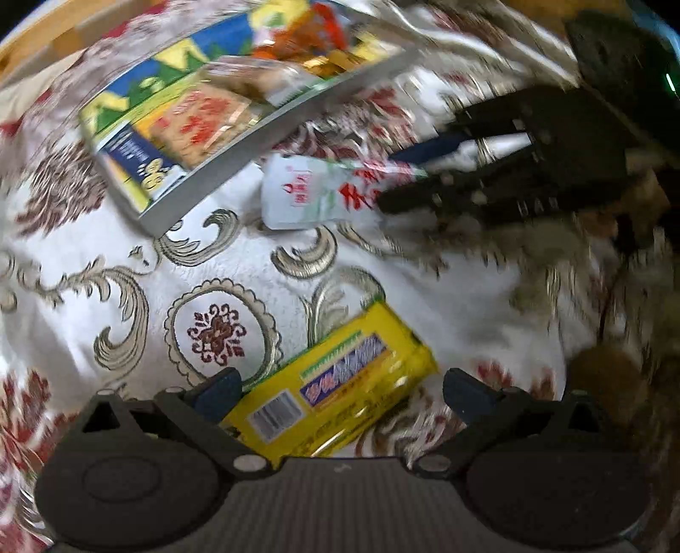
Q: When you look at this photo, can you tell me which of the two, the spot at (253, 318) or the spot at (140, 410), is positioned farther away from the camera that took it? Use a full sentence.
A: Comparing the spot at (253, 318) with the spot at (140, 410), the object at greater depth is the spot at (253, 318).
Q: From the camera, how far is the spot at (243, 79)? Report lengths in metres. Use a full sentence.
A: The distance from the camera to the spot at (243, 79) comes out to 0.220 meters.
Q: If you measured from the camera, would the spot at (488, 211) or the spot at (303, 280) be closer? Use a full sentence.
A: The spot at (488, 211) and the spot at (303, 280) differ in depth, and the closer of them is the spot at (488, 211).
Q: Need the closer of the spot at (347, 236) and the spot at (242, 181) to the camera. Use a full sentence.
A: In the comparison between the spot at (347, 236) and the spot at (242, 181), the closer to the camera is the spot at (347, 236).
